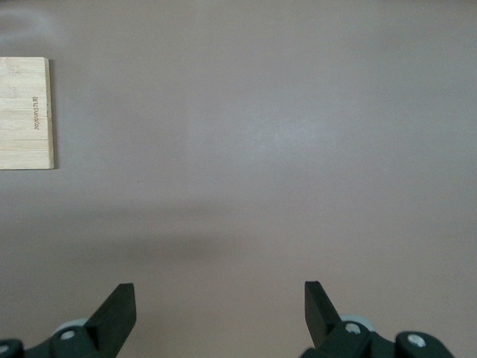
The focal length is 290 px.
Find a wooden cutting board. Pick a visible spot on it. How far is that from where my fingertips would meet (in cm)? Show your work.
Where the fingertips would meet: pixel (221, 285), depth ≈ 16.4 cm
Wooden cutting board: pixel (25, 104), depth ≈ 61.2 cm
Forward = object depth − fingertip depth = 61.2 − 16.4 = 44.8 cm
Right of the fingertips ≈ -44.9 cm
Down from the fingertips ≈ -22.1 cm
Straight-line distance = √(forward² + right² + down²) = √(44.8² + (-44.9)² + (-22.1)²) = 67.2 cm
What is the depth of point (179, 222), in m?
0.651
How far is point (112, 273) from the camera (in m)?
0.656
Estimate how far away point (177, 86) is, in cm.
63.3
